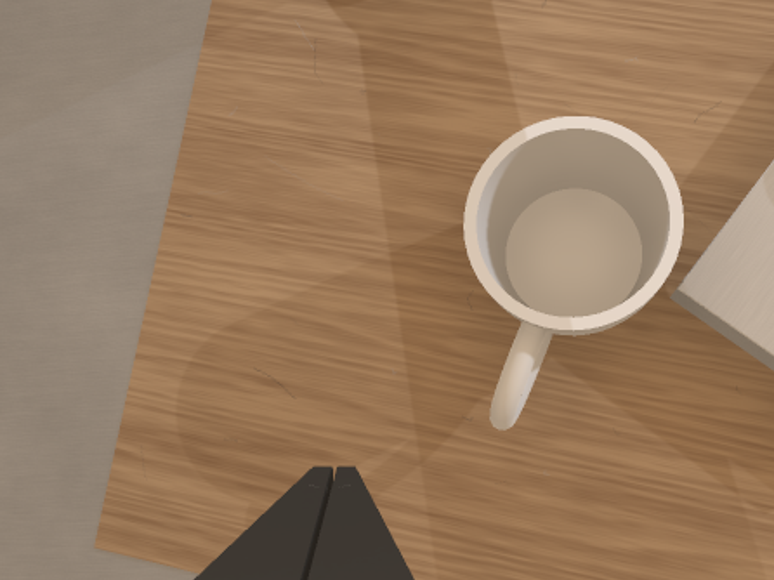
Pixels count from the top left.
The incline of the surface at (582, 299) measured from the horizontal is 0 deg.
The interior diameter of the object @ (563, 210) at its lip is 0.07 meters.
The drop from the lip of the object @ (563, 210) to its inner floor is 0.07 meters.
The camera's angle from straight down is 15 deg.
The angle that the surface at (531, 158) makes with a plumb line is 3 deg.
